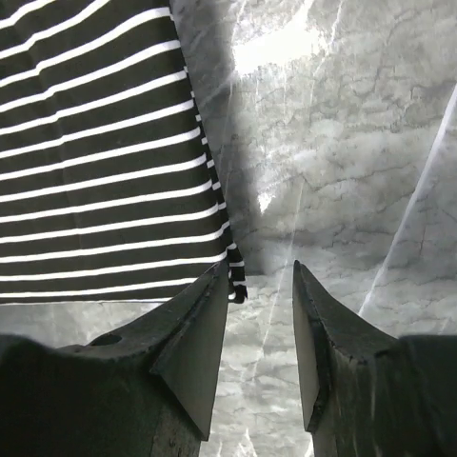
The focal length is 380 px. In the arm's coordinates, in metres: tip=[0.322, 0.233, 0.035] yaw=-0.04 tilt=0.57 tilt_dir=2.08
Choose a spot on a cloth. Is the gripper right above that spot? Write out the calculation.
Cloth: at (91, 200)
Where the gripper would land: (277, 249)
Offset right in the image ≈ -0.075 m
Offset up in the image ≈ 0.024 m
Image right, in the arm's axes = (cos(yaw), sin(yaw)) = (cos(-0.04), sin(-0.04)) = (0.999, -0.040)
Image up, in the arm's axes = (-sin(yaw), cos(yaw)) = (0.040, 0.999)
Move = offset right · image right + offset up · image up = -0.075 · (0.999, -0.040) + 0.024 · (0.040, 0.999) = (-0.074, 0.027) m
Goal = tip + move = (0.322, 0.233) + (-0.074, 0.027) = (0.248, 0.260) m
Length of the move = √((-0.074)² + 0.027²) = 0.079 m
Lined up (within 0.02 m)? 0.079 ≥ 0.02, so no
